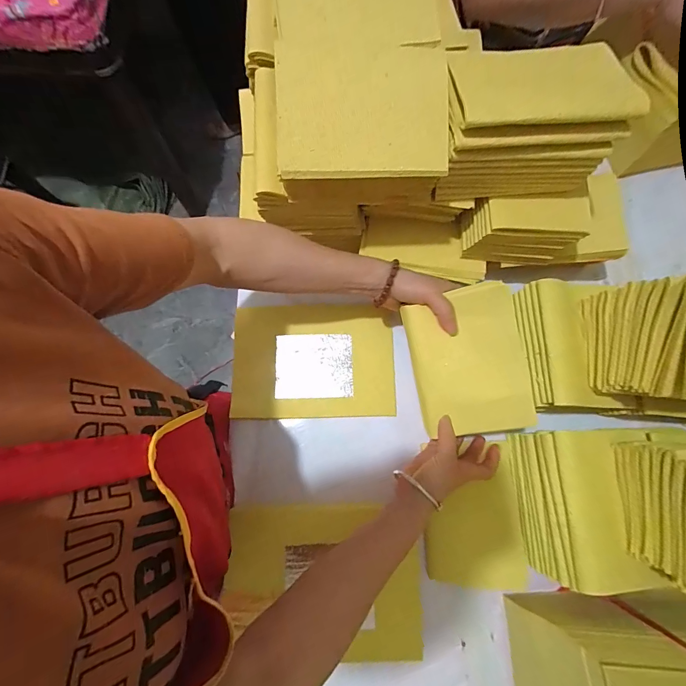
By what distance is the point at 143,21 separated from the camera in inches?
49.95

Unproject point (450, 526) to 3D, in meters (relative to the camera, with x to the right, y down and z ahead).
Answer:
(0.134, 0.228, 0.426)

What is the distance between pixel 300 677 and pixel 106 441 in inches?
9.44

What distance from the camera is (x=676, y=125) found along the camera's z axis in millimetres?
479

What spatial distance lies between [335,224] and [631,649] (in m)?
0.523

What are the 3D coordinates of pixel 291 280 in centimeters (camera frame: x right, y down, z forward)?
(-5.6, -6.7, 37.0)

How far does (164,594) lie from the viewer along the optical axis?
0.691 ft

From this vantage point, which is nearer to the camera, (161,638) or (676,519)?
(161,638)

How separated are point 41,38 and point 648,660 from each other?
146.5 cm

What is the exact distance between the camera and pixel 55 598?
0.497 feet

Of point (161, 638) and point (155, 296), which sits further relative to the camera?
point (155, 296)

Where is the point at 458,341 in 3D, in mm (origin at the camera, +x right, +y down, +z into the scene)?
(135, -2, 401)

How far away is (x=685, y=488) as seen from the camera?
310 mm

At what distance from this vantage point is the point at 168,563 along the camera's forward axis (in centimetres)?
22.0

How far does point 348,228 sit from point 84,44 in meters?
0.924

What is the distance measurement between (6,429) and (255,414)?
1.047 feet

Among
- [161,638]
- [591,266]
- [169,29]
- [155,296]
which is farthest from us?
[169,29]

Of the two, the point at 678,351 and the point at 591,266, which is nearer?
the point at 678,351

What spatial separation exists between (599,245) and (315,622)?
53.2 centimetres

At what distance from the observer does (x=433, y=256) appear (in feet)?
1.512

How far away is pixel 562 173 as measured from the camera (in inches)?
14.10

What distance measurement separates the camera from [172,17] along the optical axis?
125.9 centimetres

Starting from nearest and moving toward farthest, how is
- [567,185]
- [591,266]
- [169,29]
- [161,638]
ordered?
1. [161,638]
2. [567,185]
3. [591,266]
4. [169,29]
